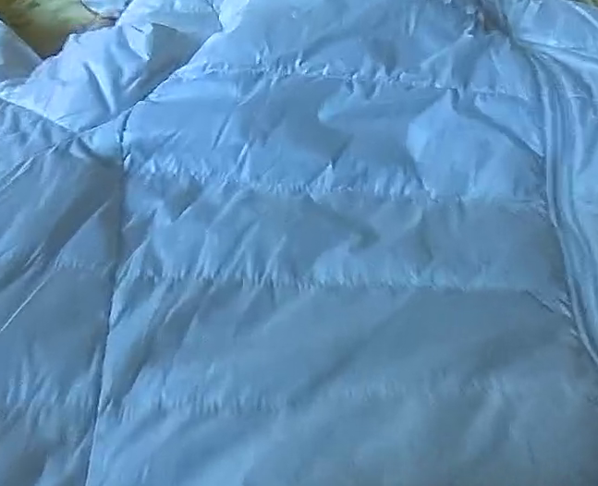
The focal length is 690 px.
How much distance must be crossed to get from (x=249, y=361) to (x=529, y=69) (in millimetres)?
200

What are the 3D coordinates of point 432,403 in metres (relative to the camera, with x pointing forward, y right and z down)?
(0.215, 0.042, 0.051)

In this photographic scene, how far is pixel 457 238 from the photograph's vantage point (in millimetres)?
274

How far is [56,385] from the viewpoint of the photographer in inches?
8.73

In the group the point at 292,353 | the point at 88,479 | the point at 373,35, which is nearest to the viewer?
the point at 88,479

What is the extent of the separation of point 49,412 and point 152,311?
0.170ft

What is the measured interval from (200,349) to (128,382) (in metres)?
0.027

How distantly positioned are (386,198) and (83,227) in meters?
0.123

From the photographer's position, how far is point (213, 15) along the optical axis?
0.321m

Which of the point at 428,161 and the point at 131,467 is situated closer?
the point at 131,467

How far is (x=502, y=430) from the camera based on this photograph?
20.5 centimetres

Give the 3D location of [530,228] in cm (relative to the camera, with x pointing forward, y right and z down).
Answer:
(28.3, 9.8, -0.8)

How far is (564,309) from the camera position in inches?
9.92

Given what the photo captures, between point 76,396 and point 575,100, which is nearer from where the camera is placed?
point 76,396

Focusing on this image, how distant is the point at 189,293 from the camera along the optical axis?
0.250 meters

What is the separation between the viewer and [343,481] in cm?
19.5

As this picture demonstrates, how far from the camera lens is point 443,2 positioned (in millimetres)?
324

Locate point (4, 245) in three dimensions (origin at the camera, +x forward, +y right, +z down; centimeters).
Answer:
(24.7, -11.1, -0.2)

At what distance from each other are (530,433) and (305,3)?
213 millimetres

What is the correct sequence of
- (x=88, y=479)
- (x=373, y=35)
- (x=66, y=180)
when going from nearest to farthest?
(x=88, y=479), (x=66, y=180), (x=373, y=35)

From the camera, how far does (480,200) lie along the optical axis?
0.292 m

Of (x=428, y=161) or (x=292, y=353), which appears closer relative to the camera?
(x=292, y=353)

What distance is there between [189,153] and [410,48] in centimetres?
11.3
